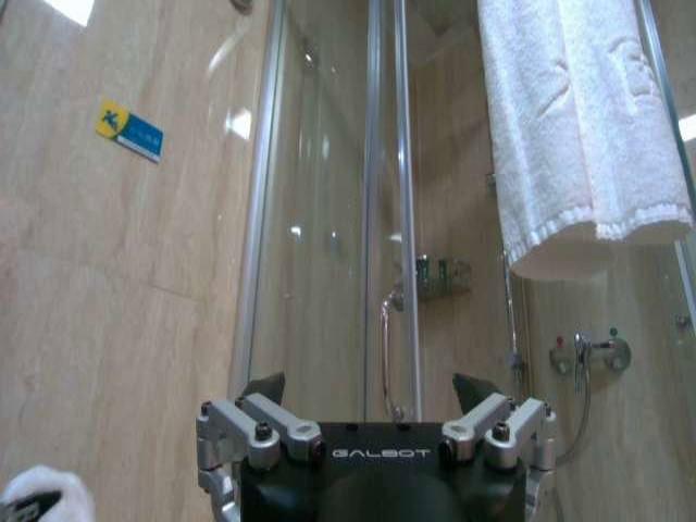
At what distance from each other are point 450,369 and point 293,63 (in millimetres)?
967

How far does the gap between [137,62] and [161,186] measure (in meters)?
0.211

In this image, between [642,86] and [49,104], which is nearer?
[642,86]

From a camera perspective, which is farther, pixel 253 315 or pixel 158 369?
pixel 253 315

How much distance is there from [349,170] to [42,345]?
586 mm

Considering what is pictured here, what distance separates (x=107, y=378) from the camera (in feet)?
2.077

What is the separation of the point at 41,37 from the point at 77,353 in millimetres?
437

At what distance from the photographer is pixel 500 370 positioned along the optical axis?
47.95 inches

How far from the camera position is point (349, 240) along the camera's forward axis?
26.71 inches

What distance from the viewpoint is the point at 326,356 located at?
0.650 metres

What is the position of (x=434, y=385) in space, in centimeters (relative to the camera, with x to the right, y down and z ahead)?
(31.3, 33.6, 135.8)

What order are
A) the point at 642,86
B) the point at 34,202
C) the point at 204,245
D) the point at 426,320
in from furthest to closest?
the point at 426,320 > the point at 204,245 > the point at 34,202 > the point at 642,86

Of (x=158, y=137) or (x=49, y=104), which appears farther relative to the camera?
(x=158, y=137)

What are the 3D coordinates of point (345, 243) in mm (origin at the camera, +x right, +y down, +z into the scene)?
(-14, -36, 685)

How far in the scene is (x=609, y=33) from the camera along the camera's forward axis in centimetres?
50.8

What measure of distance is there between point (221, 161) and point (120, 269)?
30.9 cm

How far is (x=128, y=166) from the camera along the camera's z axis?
0.717 metres

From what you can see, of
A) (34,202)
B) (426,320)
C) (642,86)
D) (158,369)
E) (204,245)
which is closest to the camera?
(642,86)

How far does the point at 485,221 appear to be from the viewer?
1.365 meters

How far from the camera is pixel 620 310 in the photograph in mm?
1049

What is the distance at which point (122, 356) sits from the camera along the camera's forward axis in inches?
25.87

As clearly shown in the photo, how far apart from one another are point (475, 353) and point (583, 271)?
84.7cm

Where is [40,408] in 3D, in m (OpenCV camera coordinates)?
(-0.497, 0.168, 0.564)
